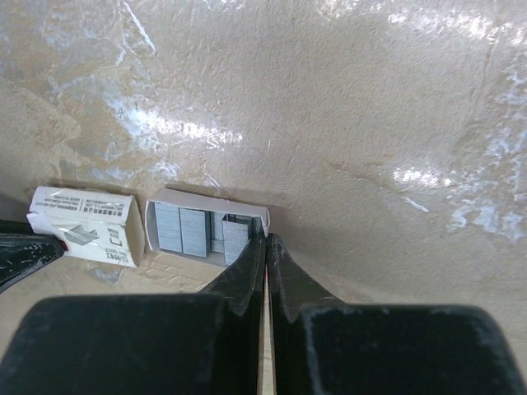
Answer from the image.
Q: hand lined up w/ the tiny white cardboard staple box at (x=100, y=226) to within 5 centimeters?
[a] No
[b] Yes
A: a
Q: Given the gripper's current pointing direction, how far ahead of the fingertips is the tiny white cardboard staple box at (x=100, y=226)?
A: 0.9 centimeters
